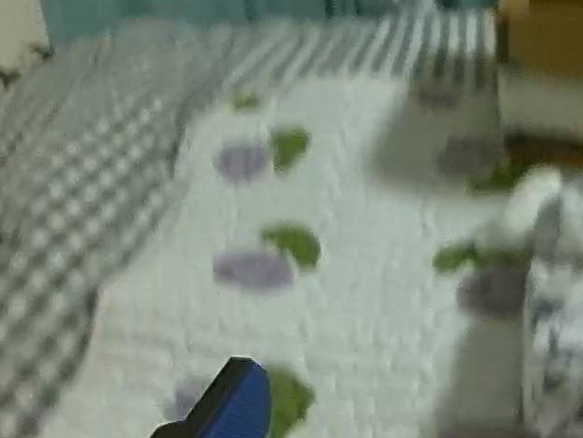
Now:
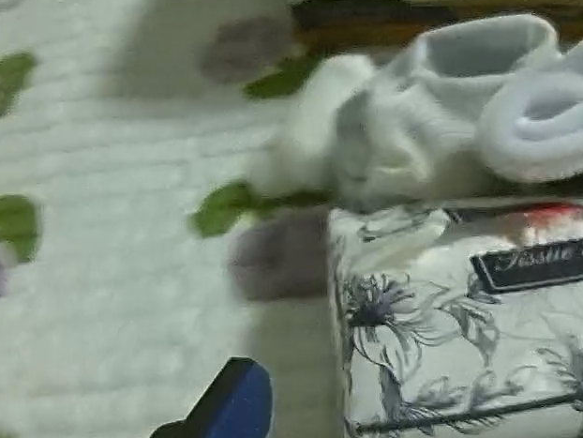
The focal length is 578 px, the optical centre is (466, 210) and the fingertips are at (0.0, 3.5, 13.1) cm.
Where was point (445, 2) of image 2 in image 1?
out of view
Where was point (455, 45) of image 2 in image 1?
out of view
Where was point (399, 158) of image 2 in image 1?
[576, 238]
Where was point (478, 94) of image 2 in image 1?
out of view
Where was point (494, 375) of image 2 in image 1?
out of view
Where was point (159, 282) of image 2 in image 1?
[408, 294]
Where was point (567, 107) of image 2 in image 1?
out of view
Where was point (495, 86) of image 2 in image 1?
out of view
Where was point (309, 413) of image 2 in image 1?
[501, 374]
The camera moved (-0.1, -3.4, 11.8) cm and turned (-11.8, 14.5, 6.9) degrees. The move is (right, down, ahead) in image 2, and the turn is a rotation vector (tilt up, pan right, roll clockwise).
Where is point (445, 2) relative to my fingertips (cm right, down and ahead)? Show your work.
In image 1: out of view, so can't triangulate
Depth ≈ 24.1 cm
Right of the camera ≈ -0.9 cm
Down from the camera ≈ -9.1 cm
From the fingertips = (right, down, depth) - fingertips = (-0.9, -9.1, 24.1) - (0.0, 3.5, 13.1) = (-0.9, -12.6, 11.0) cm
Between the fingers? no
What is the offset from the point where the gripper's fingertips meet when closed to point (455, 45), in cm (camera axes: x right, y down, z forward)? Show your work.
In image 1: out of view, so can't triangulate
Depth ≈ 17.5 cm
Right of the camera = (x - centre x) × depth / focal length = (455 - 466) × 17.5 / 578 = -0.3 cm
Down from the camera = (y - centre y) × depth / focal length = (45 - 210) × 17.5 / 578 = -5.0 cm
From the fingertips = (right, down, depth) - fingertips = (-0.3, -5.0, 17.5) - (0.0, 3.5, 13.1) = (-0.3, -8.5, 4.4) cm
Between the fingers? no
